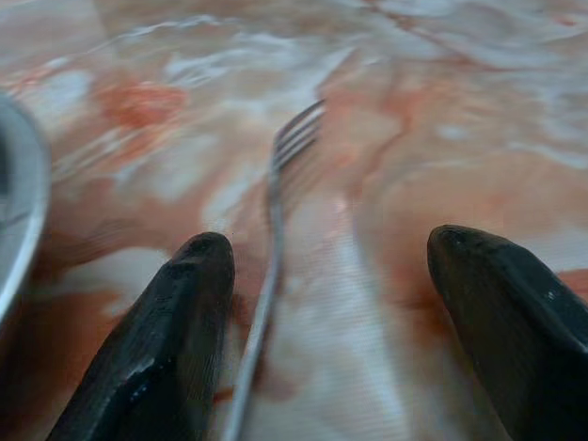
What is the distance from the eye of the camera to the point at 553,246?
5.00 inches

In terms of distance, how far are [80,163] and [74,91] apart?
0.07m

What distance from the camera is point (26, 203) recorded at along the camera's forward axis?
82 millimetres

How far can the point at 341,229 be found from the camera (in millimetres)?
134

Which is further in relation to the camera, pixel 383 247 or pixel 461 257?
pixel 383 247

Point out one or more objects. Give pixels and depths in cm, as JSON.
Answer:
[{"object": "metal fork", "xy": [273, 211], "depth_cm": 14.1}]

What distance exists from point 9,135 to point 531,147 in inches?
7.46

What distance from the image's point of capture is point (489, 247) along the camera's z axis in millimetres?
79

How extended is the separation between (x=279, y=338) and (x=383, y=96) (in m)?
0.14

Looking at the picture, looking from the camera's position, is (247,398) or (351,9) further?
(351,9)

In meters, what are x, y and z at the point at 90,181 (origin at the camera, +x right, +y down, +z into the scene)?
(-0.084, -0.016, 0.156)

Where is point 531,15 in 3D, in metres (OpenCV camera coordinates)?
(0.165, -0.143, 0.261)

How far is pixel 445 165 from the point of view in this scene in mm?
156

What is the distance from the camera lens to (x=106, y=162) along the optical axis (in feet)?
0.54

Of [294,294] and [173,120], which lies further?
[173,120]

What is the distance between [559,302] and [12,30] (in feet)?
1.16

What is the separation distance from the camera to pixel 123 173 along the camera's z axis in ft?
0.52

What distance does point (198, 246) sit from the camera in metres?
0.09
